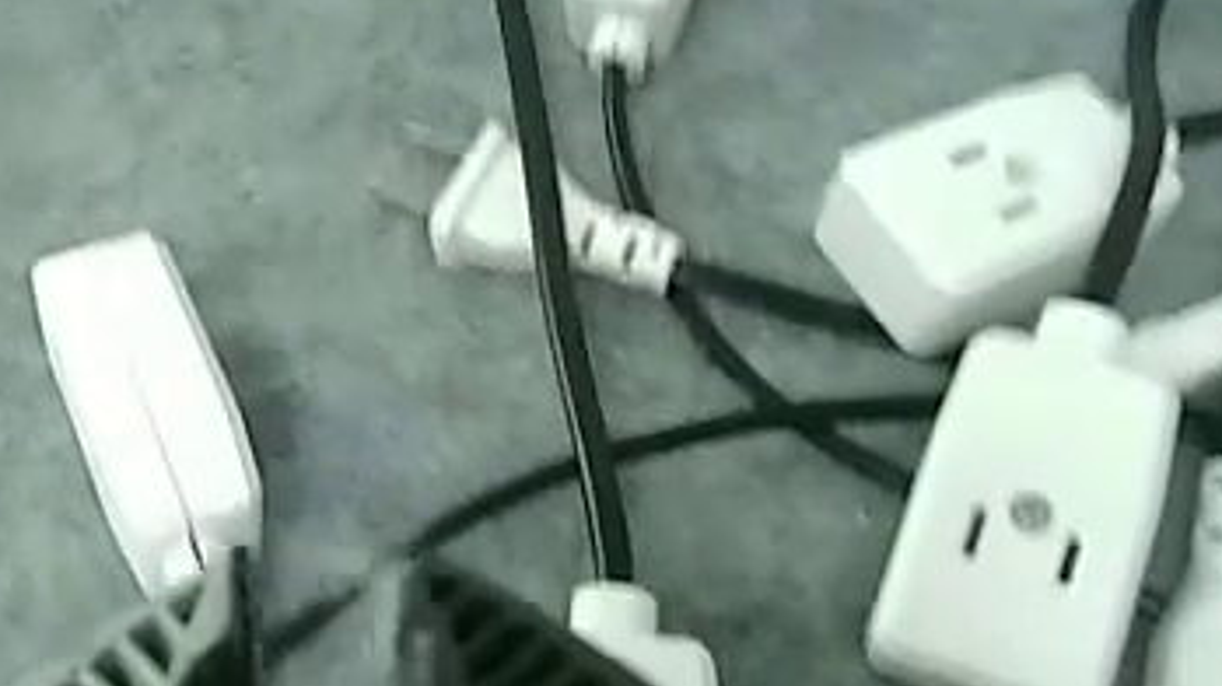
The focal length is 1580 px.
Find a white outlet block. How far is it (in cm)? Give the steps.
Location: (964, 215)
Edges: (841, 271), (1122, 163)
Size in pixels = sqrt((1122 - 841)^2 + (271 - 163)^2) = 301 px
Actual size ≈ 4.6 cm
Distance from the camera = focal length * actual size / size in pixels = 1580 * 4.6 / 301 = 24.1 cm
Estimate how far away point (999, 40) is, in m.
0.285
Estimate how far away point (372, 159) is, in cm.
28.3
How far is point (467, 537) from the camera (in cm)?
24.3
